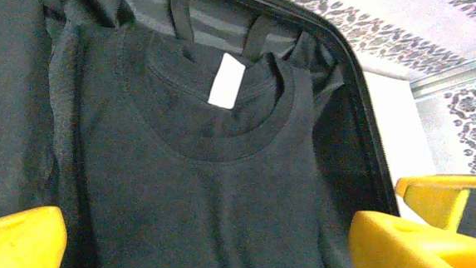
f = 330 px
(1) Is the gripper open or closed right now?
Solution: It's open.
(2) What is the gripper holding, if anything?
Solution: Nothing, as far as can be seen.
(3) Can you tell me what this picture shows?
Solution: A dark T-shirt with a white label at the neck lies in a dark container, with the gripper's yellow fingers at the edges of the view and a speckled surface beyond.
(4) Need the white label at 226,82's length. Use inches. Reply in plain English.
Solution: From one end to the other, the white label at 226,82 is roughly 1.9 inches.
